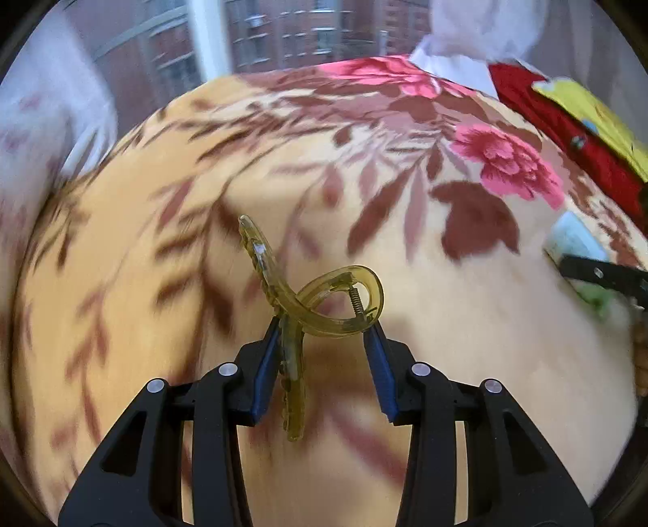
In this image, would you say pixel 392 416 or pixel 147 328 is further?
pixel 147 328

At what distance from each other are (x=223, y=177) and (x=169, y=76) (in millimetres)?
349

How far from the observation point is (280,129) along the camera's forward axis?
0.831 ft

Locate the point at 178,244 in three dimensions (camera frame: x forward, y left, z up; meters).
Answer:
(0.157, 0.106, 0.014)

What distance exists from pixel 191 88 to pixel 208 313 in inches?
16.82

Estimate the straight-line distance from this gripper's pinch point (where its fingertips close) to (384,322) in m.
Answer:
0.034

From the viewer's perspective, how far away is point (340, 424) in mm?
103

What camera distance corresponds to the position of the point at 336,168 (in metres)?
0.204

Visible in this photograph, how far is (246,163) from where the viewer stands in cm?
21.3

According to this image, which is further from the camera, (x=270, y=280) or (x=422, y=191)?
(x=422, y=191)

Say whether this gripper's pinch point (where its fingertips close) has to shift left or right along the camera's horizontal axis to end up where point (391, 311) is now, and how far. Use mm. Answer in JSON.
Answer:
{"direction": "right", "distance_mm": 39}

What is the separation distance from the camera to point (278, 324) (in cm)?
10.6

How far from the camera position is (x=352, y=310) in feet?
0.463

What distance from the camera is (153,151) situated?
0.805 ft

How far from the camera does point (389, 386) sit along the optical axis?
7.3cm

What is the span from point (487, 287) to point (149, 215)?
0.914 feet

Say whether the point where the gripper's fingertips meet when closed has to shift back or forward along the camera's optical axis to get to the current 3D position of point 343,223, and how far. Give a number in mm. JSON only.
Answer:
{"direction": "forward", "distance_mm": 41}

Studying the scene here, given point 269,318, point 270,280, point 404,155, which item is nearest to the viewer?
point 270,280

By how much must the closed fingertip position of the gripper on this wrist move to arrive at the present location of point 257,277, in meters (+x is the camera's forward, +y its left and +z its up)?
(0.018, 0.041, 0.027)

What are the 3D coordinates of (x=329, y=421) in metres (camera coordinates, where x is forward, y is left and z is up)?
(0.104, -0.002, -0.077)

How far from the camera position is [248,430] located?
3.94 inches

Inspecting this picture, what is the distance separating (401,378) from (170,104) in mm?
475

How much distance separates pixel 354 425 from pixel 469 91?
56.1 centimetres

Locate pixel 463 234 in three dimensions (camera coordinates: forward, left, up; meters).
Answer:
(0.173, -0.108, 0.023)

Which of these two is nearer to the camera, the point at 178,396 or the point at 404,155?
the point at 178,396

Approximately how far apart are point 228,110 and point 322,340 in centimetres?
33.1

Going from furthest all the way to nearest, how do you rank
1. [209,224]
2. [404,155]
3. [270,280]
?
1. [404,155]
2. [209,224]
3. [270,280]
